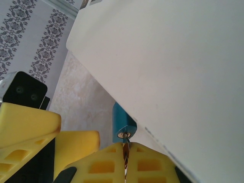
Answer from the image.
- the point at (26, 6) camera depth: 604 millimetres.
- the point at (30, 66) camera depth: 601 millimetres.
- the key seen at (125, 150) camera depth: 79 millimetres.
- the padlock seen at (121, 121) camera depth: 98 millimetres.
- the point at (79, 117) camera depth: 296 millimetres.
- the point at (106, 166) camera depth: 69 millimetres.
